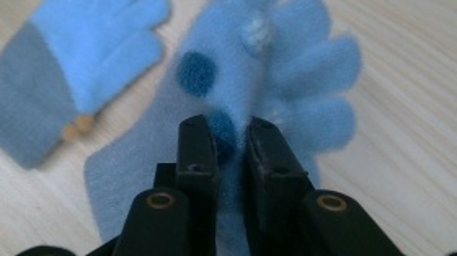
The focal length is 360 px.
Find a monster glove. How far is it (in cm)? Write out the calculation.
Position in the image: (84, 46)
Opposite edges: (27, 23), (118, 91)
Apparent size = √((118 − 27)² + (91 − 23)²) = 114 px
True size ≈ 6.9 cm
Depth = focal length × true size ÷ apparent size = 360 × 6.9 ÷ 114 = 21.8 cm
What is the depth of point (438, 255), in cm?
18.3
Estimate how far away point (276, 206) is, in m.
0.067
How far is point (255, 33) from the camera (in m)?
0.088
